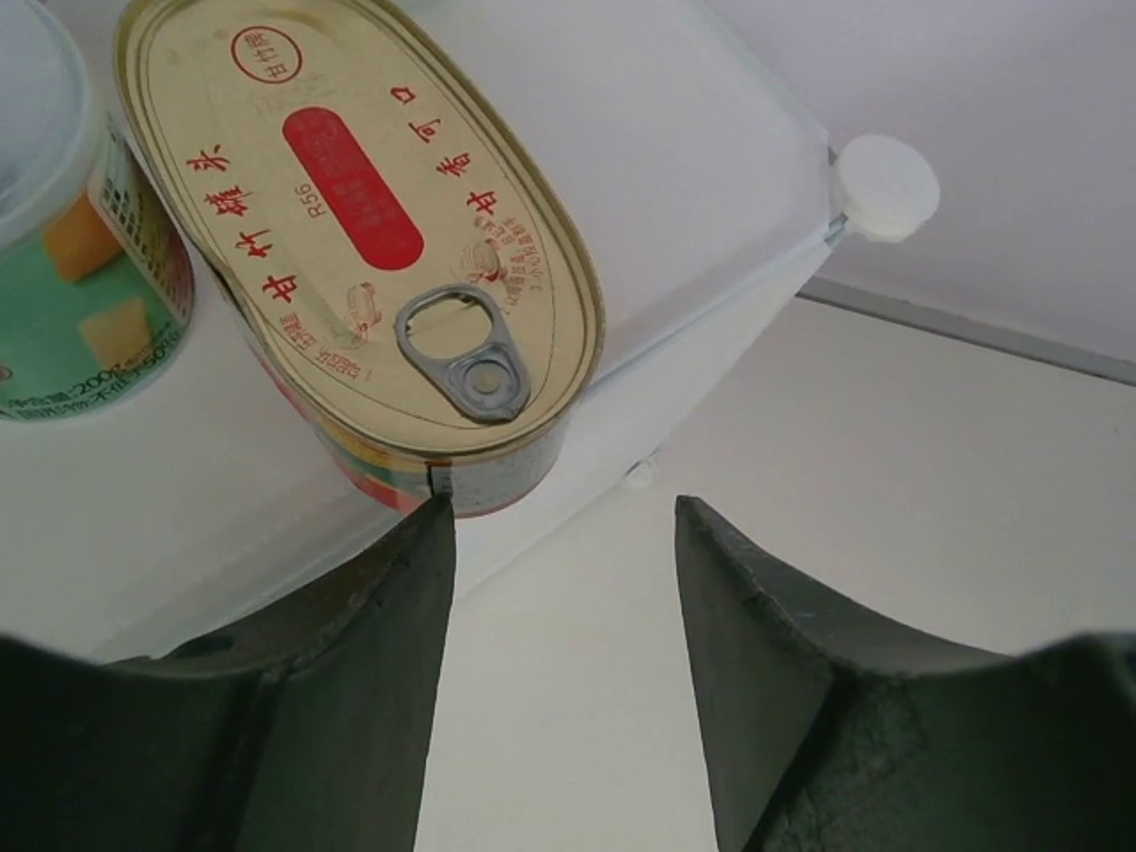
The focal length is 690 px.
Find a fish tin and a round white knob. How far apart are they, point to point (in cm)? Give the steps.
Fish tin: at (400, 261), depth ≈ 13.8 cm
Round white knob: at (890, 187), depth ≈ 22.2 cm
Gap in the image plane ≈ 14.4 cm
Depth gap = 22.2 - 13.8 = 8.4 cm
Distance = √(gap in the image plane² + depth gap²) = √(14.4² + 8.4²) = 16.7 cm
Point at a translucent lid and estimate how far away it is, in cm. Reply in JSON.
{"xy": [45, 89], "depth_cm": 12.2}
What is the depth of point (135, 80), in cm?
14.0
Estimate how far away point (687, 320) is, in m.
0.201
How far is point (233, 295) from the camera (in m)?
0.132
